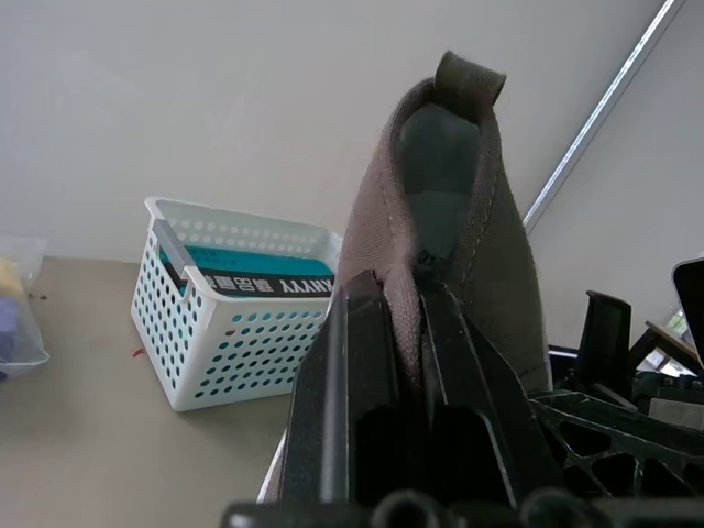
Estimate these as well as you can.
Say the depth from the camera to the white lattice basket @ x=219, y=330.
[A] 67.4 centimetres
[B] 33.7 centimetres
[B] 33.7 centimetres
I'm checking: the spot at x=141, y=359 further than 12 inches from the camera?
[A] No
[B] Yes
[B] Yes
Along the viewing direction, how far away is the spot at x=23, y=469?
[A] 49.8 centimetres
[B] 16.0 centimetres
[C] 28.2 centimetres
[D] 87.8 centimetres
[C] 28.2 centimetres
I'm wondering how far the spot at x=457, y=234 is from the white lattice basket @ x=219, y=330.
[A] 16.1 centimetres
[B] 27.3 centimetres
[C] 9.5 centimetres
[B] 27.3 centimetres
